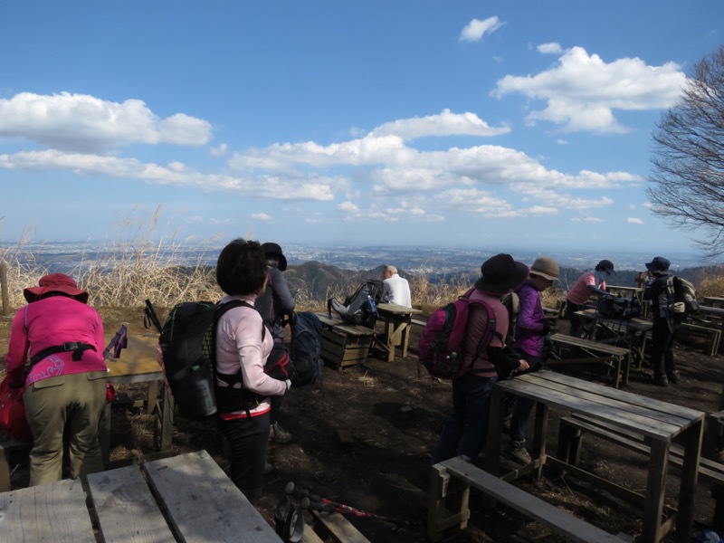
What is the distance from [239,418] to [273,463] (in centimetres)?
170

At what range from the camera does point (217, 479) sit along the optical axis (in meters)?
1.76

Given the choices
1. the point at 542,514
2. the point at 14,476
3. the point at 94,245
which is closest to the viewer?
the point at 542,514

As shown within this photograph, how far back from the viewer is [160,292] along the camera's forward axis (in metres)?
7.84

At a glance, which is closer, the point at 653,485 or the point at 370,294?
the point at 653,485

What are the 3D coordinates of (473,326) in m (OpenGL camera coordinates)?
(0.69, -0.34, -2.87)

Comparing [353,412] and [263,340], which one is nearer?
[263,340]

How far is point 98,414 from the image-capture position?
2.67 meters

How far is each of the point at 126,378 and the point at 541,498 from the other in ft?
9.66

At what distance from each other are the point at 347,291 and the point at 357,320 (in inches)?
176

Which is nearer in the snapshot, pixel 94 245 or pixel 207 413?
pixel 207 413

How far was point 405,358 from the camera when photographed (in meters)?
6.78

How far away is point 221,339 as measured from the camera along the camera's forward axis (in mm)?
2043

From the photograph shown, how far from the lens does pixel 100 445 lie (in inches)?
119

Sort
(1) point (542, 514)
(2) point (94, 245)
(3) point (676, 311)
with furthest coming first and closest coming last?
(2) point (94, 245), (3) point (676, 311), (1) point (542, 514)

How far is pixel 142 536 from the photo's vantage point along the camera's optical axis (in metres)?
1.44

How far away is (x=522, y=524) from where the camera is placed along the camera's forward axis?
2.89 m

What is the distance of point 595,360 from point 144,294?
6902mm

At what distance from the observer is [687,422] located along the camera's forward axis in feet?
7.93

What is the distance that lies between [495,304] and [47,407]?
258 centimetres

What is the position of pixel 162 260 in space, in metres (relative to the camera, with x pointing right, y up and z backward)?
(-3.48, 0.20, -8.11)

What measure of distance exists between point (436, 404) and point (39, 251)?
7172mm

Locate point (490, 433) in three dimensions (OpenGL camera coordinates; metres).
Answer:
(0.84, -1.07, -3.06)
